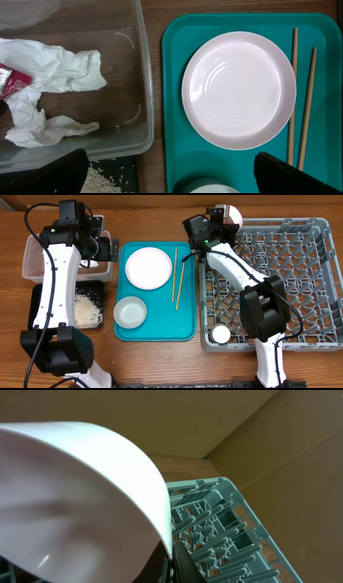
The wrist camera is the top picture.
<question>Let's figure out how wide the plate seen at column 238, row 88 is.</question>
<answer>0.190 m</answer>
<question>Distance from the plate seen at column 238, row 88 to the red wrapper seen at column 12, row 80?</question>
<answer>0.326 m</answer>
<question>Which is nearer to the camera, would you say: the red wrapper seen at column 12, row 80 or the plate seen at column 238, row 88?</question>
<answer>the red wrapper</answer>
